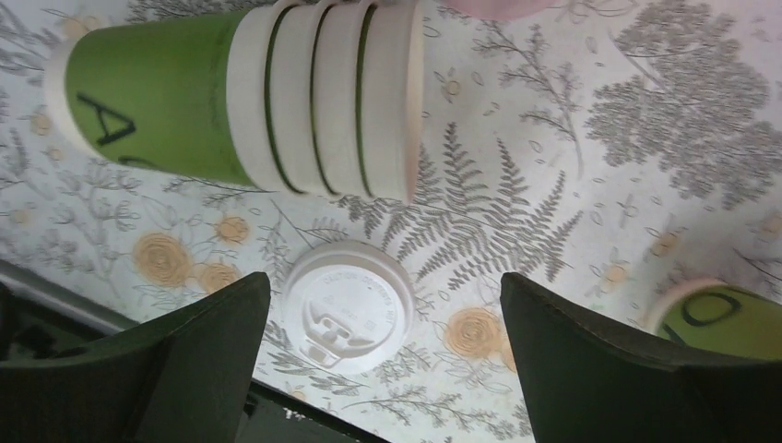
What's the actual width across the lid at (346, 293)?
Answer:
8.2 centimeters
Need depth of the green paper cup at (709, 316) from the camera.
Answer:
21.8 centimeters
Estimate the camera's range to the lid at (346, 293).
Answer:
24.4 centimeters
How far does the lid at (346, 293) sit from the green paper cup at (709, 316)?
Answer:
20.7 centimeters
